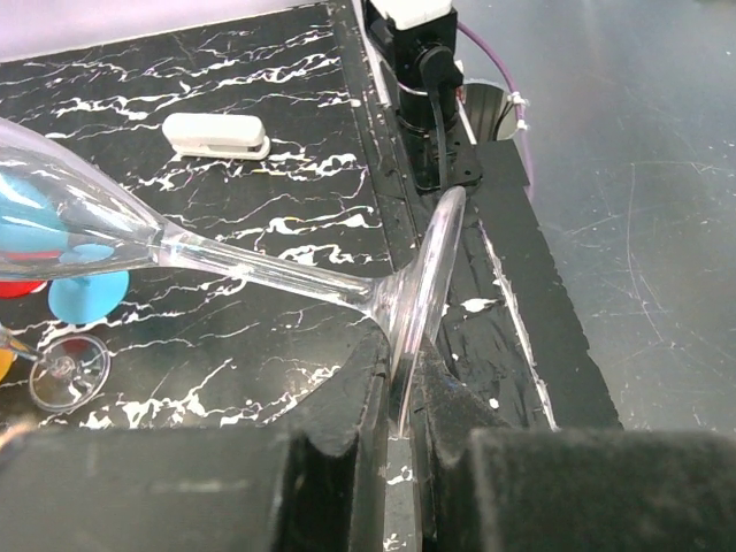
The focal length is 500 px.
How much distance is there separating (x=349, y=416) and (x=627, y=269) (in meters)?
0.44

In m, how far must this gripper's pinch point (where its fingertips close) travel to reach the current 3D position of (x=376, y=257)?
0.33

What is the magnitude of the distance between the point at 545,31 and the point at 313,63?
291mm

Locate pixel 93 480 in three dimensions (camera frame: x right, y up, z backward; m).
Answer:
(-0.017, -0.013, -0.033)

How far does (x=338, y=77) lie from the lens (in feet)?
1.95

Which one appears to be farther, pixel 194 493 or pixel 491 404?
pixel 491 404

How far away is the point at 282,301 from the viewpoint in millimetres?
465

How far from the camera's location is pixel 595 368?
15.92 inches

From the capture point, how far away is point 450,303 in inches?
17.73

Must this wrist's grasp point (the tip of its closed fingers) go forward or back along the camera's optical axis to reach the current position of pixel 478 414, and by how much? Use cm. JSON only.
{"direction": "back", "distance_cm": 6.6}

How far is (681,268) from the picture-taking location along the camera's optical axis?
442 mm

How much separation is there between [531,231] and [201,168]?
352 mm

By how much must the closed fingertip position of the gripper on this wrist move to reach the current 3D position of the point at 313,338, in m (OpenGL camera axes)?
(-0.056, -0.036, -0.295)

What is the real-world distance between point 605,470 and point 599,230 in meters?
0.49

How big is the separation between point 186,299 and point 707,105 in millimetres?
595

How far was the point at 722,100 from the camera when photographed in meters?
0.53

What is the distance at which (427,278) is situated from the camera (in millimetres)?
127

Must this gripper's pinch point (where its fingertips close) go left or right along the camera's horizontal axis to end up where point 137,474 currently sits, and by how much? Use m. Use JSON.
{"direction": "left", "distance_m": 0.024}

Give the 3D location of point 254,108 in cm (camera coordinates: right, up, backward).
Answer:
(-12.9, 19.2, -58.3)

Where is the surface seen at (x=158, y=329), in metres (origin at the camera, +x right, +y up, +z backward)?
(-0.188, -0.048, -0.463)

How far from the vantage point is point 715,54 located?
22.24 inches

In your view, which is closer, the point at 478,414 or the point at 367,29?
the point at 478,414

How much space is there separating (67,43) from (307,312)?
1.697 feet

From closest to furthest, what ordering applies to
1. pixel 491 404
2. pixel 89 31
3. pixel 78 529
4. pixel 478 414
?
pixel 78 529, pixel 478 414, pixel 491 404, pixel 89 31

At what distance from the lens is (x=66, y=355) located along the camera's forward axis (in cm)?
45.9

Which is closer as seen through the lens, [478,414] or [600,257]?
[478,414]

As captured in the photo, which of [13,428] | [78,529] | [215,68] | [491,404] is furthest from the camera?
[215,68]
